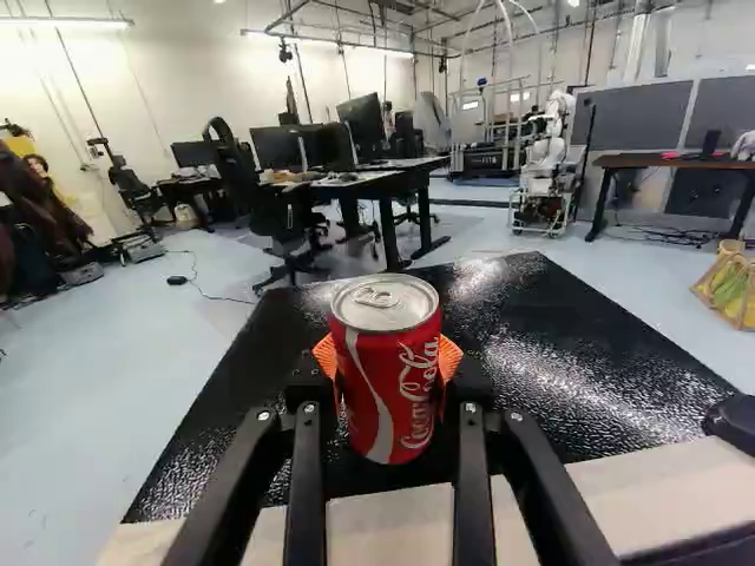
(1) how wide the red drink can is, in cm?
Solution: 5.3 centimeters
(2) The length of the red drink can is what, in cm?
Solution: 11.4 centimeters
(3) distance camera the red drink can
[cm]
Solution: 13.6 centimeters
